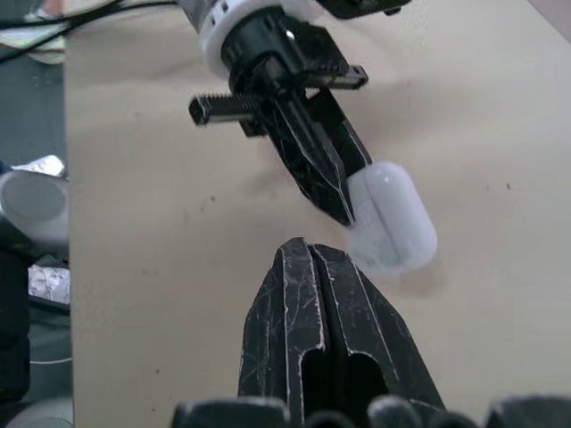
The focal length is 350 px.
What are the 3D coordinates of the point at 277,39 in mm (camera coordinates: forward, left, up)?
(159, 4, 80)

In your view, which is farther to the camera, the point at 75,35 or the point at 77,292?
the point at 75,35

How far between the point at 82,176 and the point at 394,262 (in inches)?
7.56

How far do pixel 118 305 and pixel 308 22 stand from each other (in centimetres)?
17.2

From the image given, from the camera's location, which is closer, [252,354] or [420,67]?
[252,354]

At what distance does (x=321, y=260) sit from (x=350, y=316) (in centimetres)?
1.7

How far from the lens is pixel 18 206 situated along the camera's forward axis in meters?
0.353

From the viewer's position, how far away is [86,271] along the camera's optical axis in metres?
0.189

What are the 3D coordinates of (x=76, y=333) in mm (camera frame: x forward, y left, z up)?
(173, 106, -59)

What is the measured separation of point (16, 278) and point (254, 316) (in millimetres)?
397

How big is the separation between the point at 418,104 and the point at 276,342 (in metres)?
0.214

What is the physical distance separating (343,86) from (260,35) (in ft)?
0.175

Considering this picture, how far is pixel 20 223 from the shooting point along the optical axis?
352mm

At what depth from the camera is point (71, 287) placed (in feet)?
0.605

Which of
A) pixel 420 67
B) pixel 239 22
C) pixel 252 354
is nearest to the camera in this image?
pixel 252 354

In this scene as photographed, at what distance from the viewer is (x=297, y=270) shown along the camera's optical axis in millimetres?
74

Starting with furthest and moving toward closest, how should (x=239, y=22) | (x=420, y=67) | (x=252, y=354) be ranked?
(x=420, y=67)
(x=239, y=22)
(x=252, y=354)

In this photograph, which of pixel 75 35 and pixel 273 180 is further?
pixel 75 35

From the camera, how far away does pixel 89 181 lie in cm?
21.5

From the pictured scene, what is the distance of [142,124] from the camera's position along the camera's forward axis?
234 mm

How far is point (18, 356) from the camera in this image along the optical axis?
0.327m

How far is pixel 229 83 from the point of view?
18.5 cm

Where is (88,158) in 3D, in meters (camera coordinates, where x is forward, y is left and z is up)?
(0.224, 0.128, 0.037)
